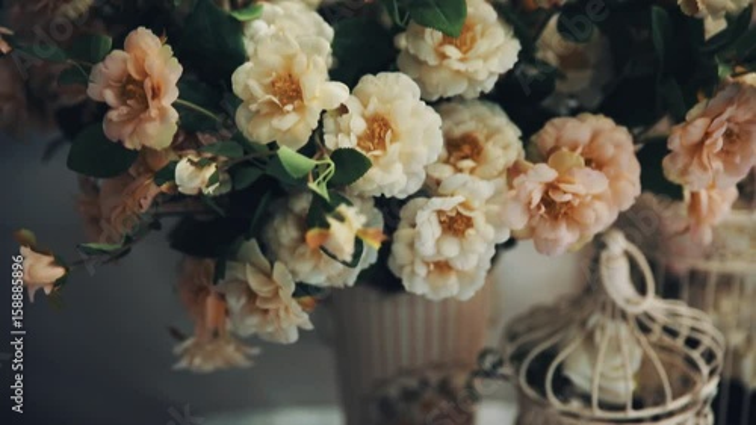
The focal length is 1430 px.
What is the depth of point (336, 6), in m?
0.86
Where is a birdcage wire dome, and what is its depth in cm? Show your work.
Position in the image: (620, 351)
Opposite edges: (504, 353), (723, 350)
Apparent span = √((723 − 504)² + (353 − 350)²) = 219 px
Real span ≈ 14.8 cm
Depth = focal length × real span ÷ apparent span = 1430 × 14.8 ÷ 219 = 96.6 cm
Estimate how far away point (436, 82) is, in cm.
79.8
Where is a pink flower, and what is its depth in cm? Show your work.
Position in the image: (138, 91)
Opposite edges: (136, 29), (141, 147)
Apparent span = √((141 − 136)² + (147 − 29)²) = 118 px
Real span ≈ 6.3 cm
Depth = focal length × real span ÷ apparent span = 1430 × 6.3 ÷ 118 = 76.3 cm
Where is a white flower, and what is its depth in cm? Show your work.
Position in the image: (387, 133)
Opposite edges: (368, 76), (407, 195)
Apparent span = √((407 − 368)² + (195 − 76)²) = 125 px
Real span ≈ 6.8 cm
Depth = focal length × real span ÷ apparent span = 1430 × 6.8 ÷ 125 = 77.8 cm
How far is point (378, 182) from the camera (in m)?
0.77
